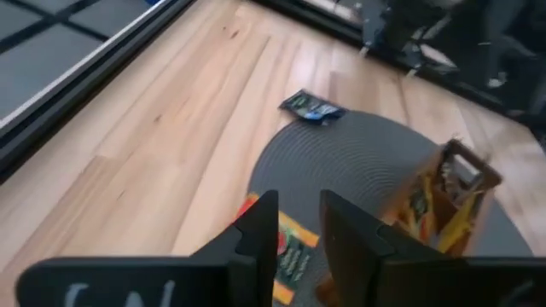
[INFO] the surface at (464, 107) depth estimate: 54.9 cm.
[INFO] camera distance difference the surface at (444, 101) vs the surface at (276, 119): 19.1 cm.
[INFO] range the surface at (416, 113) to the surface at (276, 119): 27.3 cm.
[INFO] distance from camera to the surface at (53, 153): 22.7 cm.
